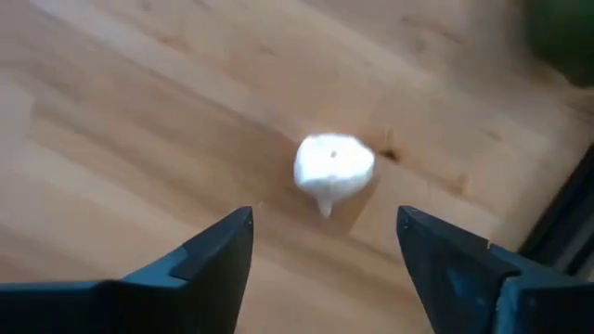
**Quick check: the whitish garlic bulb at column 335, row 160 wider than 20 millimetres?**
yes

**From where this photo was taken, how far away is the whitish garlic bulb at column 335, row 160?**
approx. 127 millimetres

